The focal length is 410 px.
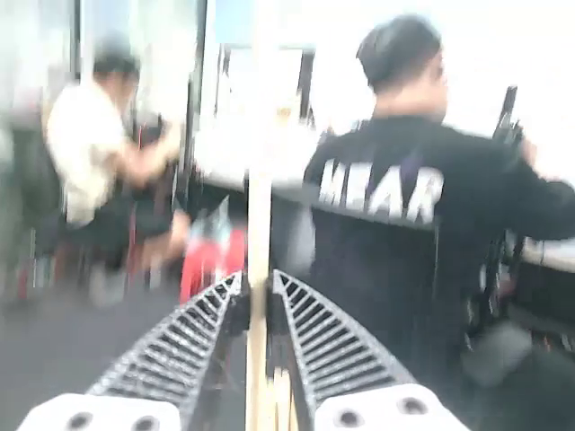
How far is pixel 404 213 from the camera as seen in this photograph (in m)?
0.670

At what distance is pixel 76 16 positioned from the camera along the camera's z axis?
2023mm

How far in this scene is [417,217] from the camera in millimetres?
660

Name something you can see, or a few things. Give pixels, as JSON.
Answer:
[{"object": "stick", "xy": [259, 206]}]
